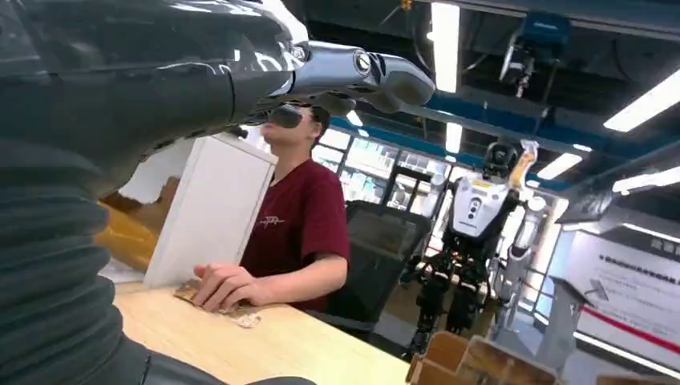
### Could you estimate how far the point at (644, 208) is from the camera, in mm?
About 3826mm.

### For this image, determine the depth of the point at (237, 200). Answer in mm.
About 580mm.

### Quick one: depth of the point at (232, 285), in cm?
About 49.2cm.

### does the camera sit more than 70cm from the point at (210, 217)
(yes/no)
No.

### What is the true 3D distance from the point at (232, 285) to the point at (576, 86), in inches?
About 120.7in.

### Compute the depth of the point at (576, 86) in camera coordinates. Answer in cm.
About 264.1cm.

